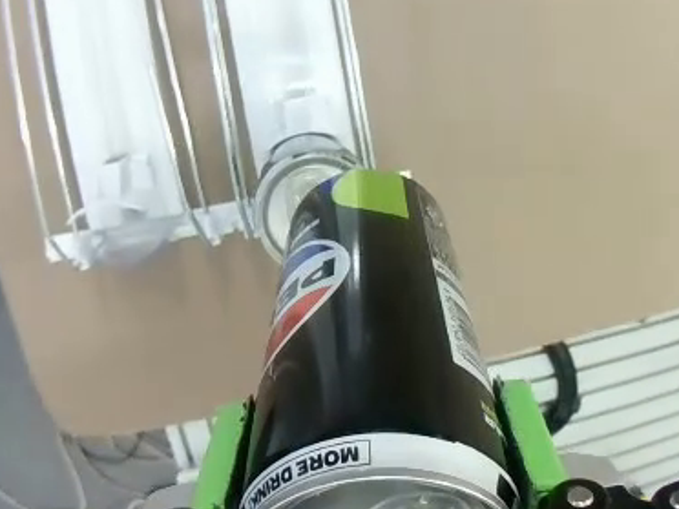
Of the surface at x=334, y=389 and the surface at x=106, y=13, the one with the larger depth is the surface at x=106, y=13.
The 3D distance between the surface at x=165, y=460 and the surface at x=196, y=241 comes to 1199 millimeters.
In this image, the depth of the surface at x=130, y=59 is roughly 388 millimeters.
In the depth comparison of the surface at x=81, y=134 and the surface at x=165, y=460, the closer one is the surface at x=81, y=134.
